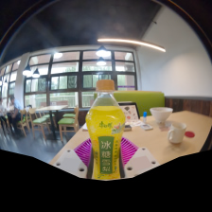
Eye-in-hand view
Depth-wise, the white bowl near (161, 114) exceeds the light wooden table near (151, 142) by 0.2 meters.
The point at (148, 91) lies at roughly 1.4 meters from the camera.
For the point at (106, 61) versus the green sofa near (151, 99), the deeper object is the point at (106, 61).
